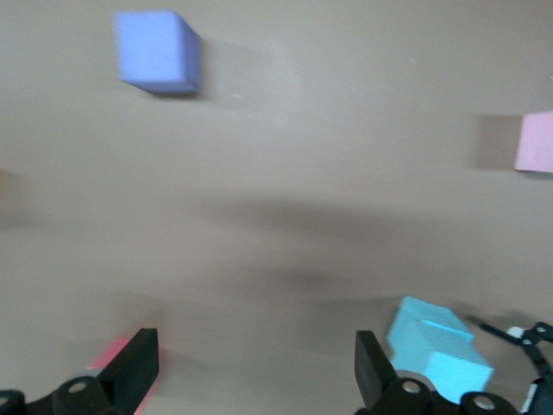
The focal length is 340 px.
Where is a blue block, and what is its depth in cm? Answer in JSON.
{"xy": [156, 43], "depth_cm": 30.1}
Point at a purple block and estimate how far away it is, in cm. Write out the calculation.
Pixel: (534, 157)
Edge pixels: (533, 113), (533, 170)
Span in pixels = 170 - 113 = 57 px
Actual span ≈ 6.1 cm
Distance = focal length * actual span / span in pixels = 340 * 6.1 / 57 = 36.4 cm
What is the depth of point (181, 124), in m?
0.375
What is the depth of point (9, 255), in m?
0.413
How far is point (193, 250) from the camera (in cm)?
40.5
